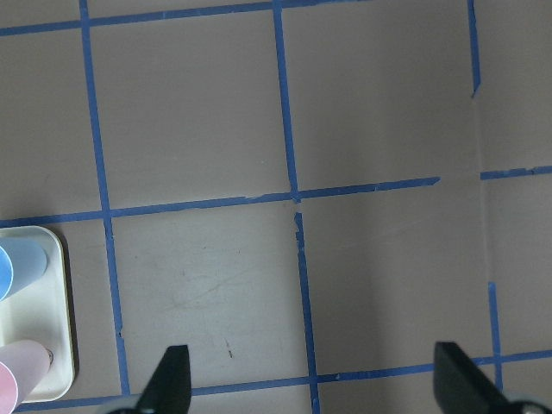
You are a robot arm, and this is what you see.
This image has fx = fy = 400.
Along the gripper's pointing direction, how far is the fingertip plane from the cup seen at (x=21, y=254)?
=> 289 mm
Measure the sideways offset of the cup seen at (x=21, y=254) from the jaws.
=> left by 302 mm
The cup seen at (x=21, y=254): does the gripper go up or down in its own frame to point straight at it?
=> down
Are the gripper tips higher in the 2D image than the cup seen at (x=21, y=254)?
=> no
